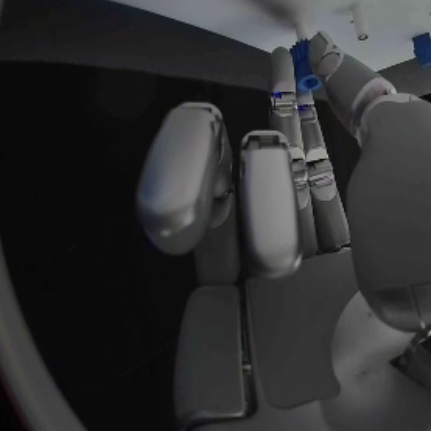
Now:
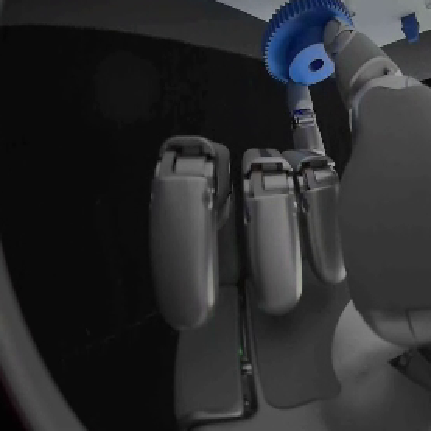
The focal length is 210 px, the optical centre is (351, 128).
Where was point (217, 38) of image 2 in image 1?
[191, 65]
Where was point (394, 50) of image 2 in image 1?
[394, 72]
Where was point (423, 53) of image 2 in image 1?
[425, 73]
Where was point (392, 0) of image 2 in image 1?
[406, 18]
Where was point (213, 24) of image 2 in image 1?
[185, 49]
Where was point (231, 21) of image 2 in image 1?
[206, 45]
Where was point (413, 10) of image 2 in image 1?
[427, 29]
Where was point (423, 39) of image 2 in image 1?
[429, 59]
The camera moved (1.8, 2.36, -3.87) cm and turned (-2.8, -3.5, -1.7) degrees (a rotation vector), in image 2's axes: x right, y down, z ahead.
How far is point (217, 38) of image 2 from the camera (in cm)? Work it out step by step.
In image 1: (191, 65)
Lens distortion: too large to triangulate
Depth: about 18.6 cm
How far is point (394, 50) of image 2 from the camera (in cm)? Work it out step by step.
In image 1: (394, 72)
Lens distortion: too large to triangulate
Depth: about 34.9 cm
